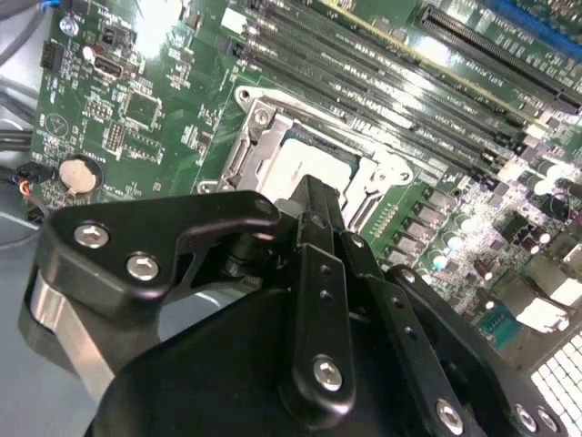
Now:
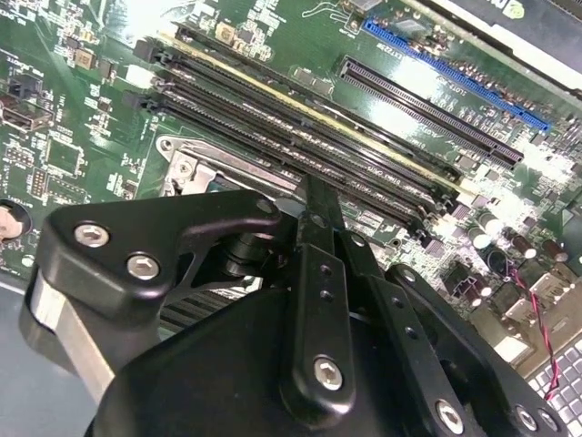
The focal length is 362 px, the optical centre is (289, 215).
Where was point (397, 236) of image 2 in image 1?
[459, 186]
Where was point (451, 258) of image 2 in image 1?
[509, 208]
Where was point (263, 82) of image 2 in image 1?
[343, 31]
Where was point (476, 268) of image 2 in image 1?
[533, 217]
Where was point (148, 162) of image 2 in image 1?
[224, 113]
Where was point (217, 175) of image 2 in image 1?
[294, 124]
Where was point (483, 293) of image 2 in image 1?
[542, 240]
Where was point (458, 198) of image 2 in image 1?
[526, 141]
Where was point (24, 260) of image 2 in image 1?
hidden
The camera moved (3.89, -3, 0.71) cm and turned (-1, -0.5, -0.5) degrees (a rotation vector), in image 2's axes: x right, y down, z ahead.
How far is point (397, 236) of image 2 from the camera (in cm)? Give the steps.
Match in image 1: (459, 186)
Lens distortion: small
Without the rotation = (459, 186) rotated by (1, 0.5, 0.5) degrees = (463, 181)
Parallax in x = 463 - 397 = 66 px
Pixels from centre = 463 - 289 = 174 px
Depth = (focal length * move right - pixels from centre * move ahead) / parallax = (362 * 3.89 - 174 * 0.71) / 66 = (1408.18 - 123.54) / 66 = 1284.64 / 66 = 19.5 cm
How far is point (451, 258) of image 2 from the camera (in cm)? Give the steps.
Match in image 1: (509, 208)
Lens distortion: small
Without the rotation = (509, 208) rotated by (1, 0.5, 0.5) degrees = (514, 204)
Parallax in x = 514 - 451 = 63 px
Pixels from centre = 514 - 289 = 225 px
Depth = (focal length * move right - pixels from centre * move ahead) / parallax = (362 * 3.89 - 225 * 0.71) / 63 = (1408.18 - 159.75) / 63 = 1248.43 / 63 = 19.8 cm
